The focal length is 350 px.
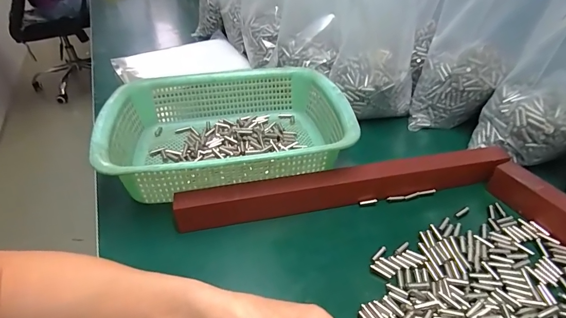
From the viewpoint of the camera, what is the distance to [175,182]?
370 millimetres

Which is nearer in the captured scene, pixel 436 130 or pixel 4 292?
pixel 4 292

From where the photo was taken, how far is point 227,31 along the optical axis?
0.807m

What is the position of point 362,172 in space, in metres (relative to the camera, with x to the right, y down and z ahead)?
(0.091, 0.015, 0.397)

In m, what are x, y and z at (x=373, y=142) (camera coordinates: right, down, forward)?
(0.147, -0.027, 0.563)

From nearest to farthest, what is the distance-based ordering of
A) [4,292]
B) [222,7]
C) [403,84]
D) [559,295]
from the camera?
[4,292]
[559,295]
[403,84]
[222,7]

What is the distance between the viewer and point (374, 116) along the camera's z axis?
54.7cm

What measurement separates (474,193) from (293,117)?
27.1 centimetres

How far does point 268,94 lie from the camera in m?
0.546

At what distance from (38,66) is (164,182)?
2422mm

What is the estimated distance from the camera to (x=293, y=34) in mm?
600

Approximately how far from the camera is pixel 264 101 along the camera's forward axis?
1.808 feet

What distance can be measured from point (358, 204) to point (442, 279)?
12.0cm

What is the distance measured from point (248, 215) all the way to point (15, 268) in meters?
0.211

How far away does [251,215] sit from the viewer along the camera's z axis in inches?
15.29

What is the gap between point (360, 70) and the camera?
51.9 cm

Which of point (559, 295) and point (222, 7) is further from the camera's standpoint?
point (222, 7)

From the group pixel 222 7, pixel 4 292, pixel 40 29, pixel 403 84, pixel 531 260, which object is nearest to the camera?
pixel 4 292

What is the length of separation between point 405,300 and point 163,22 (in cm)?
151.4

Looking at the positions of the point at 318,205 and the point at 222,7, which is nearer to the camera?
the point at 318,205

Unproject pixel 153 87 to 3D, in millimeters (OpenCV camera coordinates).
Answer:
(-190, -105, 506)

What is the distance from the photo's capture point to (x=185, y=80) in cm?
51.7

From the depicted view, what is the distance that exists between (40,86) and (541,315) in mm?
2790
